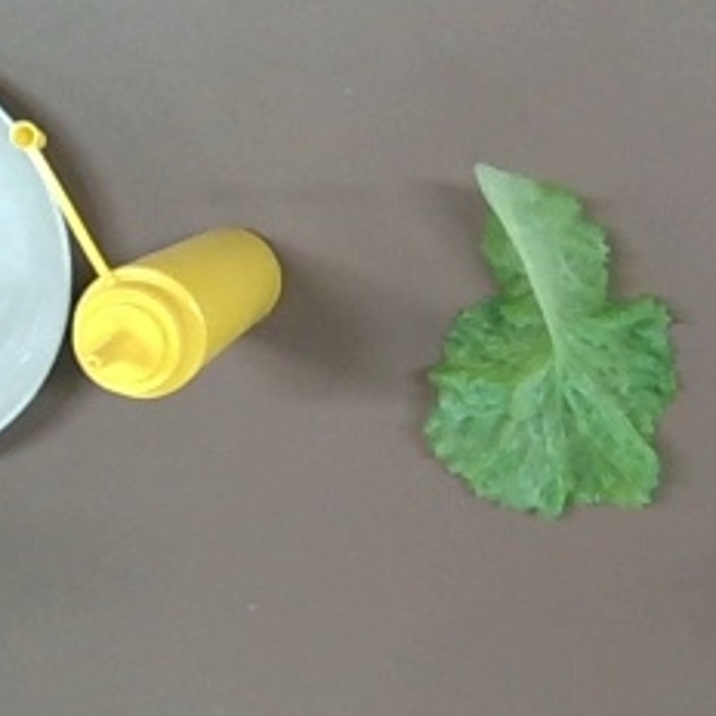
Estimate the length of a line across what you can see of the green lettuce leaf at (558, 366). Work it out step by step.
True size: about 14.1 cm
Opposite edges: (525, 509), (593, 218)
Size in the image = sqrt((593 - 525)^2 + (509 - 218)^2) = 299 px
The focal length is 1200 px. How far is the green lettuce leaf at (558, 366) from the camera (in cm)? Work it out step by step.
Depth = focal length * true size / size in the image = 1200 * 14.1 / 299 = 56.6 cm
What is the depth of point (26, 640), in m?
0.597
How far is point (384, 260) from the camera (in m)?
0.553
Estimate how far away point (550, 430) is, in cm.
55.2
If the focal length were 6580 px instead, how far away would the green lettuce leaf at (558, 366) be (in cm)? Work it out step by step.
Depth = focal length * true size / size in the image = 6580 * 14.1 / 299 = 310.3 cm
